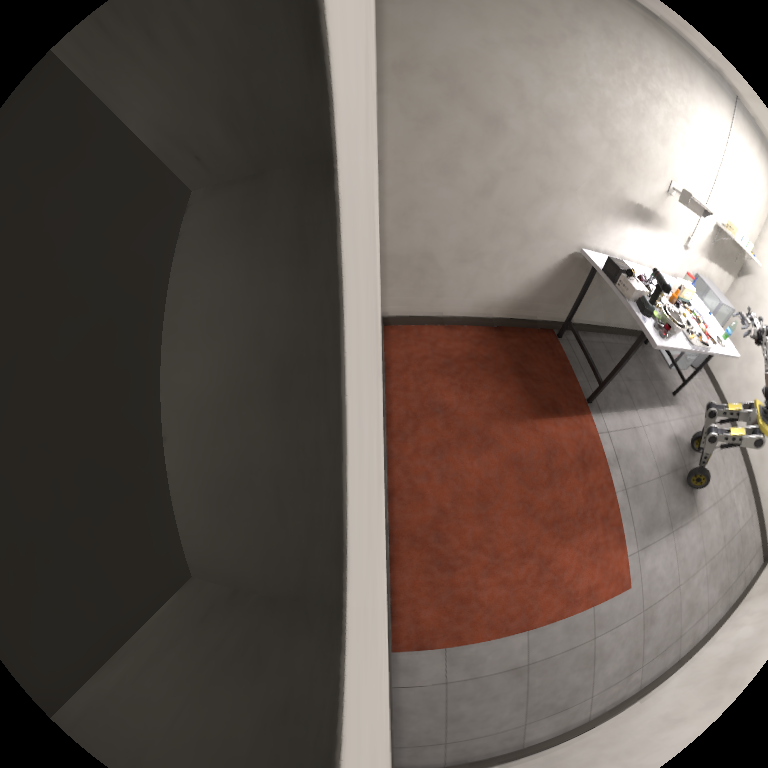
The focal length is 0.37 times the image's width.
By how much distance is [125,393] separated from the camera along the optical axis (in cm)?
8.0

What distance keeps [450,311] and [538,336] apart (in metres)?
0.71

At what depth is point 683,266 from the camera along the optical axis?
1.25 m

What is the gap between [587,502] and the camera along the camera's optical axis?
118.4 centimetres

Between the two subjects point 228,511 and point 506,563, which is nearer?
point 228,511

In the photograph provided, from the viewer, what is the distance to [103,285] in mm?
64

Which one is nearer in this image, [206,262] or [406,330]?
[206,262]

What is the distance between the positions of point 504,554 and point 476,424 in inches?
27.83

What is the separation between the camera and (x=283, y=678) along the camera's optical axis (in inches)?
6.15

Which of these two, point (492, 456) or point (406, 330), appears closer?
point (492, 456)

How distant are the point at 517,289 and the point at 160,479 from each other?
77.82 inches

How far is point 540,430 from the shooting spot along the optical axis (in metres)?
1.45

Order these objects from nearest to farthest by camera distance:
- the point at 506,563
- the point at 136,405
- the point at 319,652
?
the point at 136,405 < the point at 319,652 < the point at 506,563

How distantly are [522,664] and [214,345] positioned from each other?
1.62 meters

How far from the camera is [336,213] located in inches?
23.26

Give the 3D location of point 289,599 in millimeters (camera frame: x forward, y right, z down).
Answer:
(227, -99, 225)

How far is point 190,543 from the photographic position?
10.9cm

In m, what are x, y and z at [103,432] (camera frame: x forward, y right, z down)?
(0.067, -0.103, 0.018)

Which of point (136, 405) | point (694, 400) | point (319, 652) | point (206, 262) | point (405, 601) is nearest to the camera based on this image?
point (136, 405)

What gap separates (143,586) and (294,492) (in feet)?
0.76

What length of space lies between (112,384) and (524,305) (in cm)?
210.1

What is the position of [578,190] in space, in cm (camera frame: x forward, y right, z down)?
(105.3, 107.3, -106.8)

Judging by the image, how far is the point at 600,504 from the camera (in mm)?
1166
